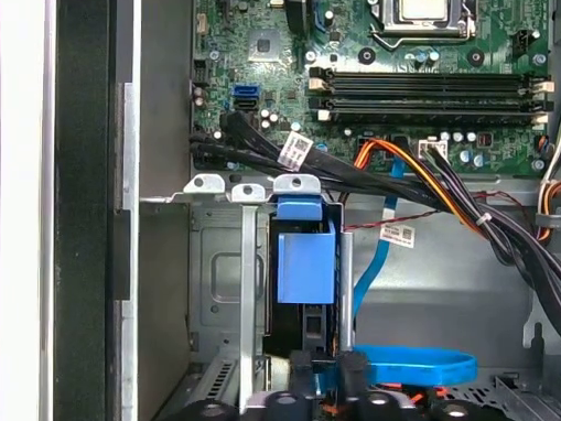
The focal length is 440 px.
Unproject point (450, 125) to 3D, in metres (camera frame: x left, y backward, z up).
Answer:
(-0.115, -0.289, 0.058)

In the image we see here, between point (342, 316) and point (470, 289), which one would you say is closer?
point (342, 316)

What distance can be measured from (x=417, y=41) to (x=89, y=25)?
0.22 metres

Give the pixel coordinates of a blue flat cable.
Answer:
(410, 363)

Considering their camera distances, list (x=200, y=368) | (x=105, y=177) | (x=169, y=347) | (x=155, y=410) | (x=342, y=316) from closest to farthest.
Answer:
(x=105, y=177)
(x=342, y=316)
(x=155, y=410)
(x=169, y=347)
(x=200, y=368)

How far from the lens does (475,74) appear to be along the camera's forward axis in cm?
28.9

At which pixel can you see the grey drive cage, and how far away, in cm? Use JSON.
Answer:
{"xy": [217, 284], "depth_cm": 32.2}

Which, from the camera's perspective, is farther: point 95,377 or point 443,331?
point 443,331

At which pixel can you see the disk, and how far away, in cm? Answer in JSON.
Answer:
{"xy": [306, 262], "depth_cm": 16.4}

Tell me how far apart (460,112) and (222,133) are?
156 mm

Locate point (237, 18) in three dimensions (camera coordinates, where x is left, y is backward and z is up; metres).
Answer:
(0.030, -0.305, 0.135)

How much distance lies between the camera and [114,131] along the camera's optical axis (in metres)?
0.15

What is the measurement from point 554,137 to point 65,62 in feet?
1.00

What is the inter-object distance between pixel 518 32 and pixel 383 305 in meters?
0.21

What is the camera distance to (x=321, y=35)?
30.2cm

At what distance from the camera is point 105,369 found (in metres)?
0.15

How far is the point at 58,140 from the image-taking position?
15.1 cm

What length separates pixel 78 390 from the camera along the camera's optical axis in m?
0.15

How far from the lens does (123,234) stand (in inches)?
6.14

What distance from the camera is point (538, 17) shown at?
292 mm
